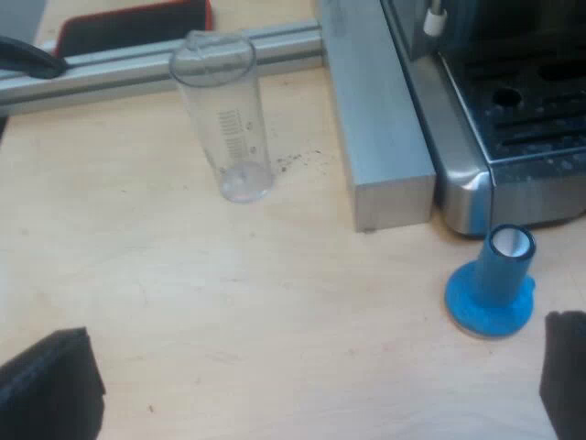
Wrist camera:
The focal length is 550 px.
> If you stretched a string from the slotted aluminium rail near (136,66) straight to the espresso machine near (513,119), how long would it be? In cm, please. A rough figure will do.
Looks like 30 centimeters.
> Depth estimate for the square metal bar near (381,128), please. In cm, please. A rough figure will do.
37 centimeters or so.
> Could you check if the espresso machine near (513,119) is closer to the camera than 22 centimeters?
No
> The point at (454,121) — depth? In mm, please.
Maybe 357 millimeters.
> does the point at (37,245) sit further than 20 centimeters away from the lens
Yes
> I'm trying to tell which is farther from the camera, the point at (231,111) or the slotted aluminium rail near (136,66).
The slotted aluminium rail near (136,66) lies farther out.
